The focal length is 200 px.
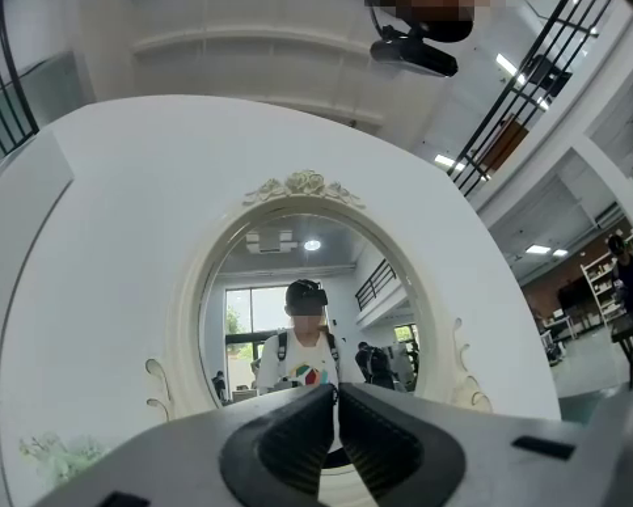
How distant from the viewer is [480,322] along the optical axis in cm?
40.3

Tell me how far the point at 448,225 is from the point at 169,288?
846 mm

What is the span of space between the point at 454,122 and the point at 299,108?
3578mm

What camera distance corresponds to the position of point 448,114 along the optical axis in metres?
3.581

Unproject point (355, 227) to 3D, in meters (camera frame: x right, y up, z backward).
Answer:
(0.105, 0.072, -0.526)

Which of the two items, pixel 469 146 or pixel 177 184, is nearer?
pixel 177 184

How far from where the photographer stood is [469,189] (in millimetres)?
2626

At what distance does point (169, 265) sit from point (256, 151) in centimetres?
50.0

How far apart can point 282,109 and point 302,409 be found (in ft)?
4.545

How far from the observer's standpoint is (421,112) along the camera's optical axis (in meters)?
3.343

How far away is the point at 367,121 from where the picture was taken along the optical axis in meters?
4.245

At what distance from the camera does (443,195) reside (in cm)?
81.0

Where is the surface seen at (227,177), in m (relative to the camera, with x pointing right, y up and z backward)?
(-0.258, 0.225, -0.547)

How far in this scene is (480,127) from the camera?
2204 mm

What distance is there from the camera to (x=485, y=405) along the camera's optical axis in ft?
0.841

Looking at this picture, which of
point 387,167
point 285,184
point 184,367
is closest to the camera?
point 184,367

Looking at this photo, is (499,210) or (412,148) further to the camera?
(412,148)

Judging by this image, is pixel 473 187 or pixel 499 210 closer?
pixel 499 210

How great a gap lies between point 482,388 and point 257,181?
0.786 m

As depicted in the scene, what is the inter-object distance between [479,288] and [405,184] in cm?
49.1

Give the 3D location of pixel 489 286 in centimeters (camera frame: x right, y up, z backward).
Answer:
(57.4, -9.1, -51.1)

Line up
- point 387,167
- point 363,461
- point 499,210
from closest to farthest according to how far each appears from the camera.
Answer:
point 363,461
point 387,167
point 499,210

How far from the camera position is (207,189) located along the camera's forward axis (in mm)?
504
